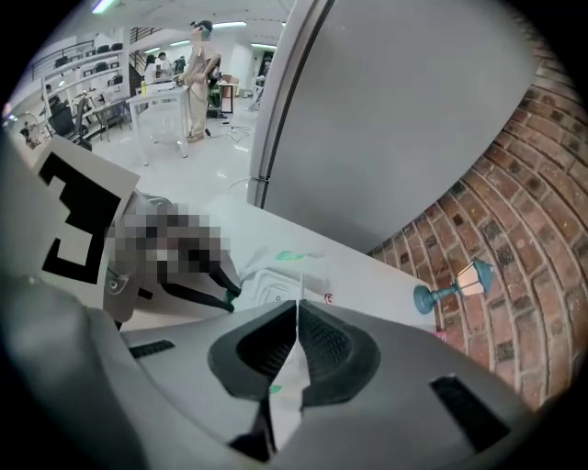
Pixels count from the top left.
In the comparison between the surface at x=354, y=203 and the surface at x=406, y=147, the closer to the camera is the surface at x=406, y=147.
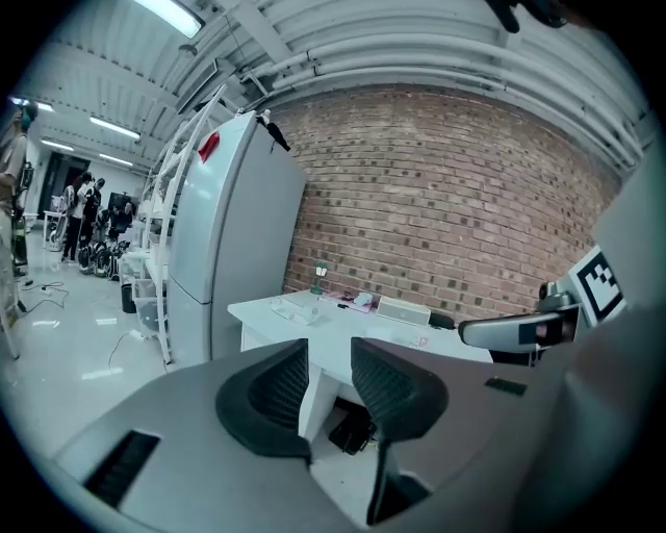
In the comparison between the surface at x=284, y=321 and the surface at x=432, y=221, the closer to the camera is the surface at x=284, y=321.
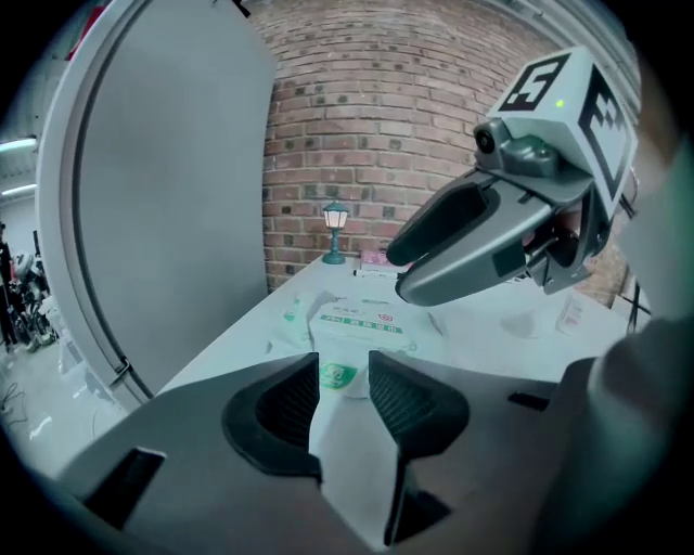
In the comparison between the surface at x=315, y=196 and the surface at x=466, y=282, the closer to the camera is the surface at x=466, y=282.
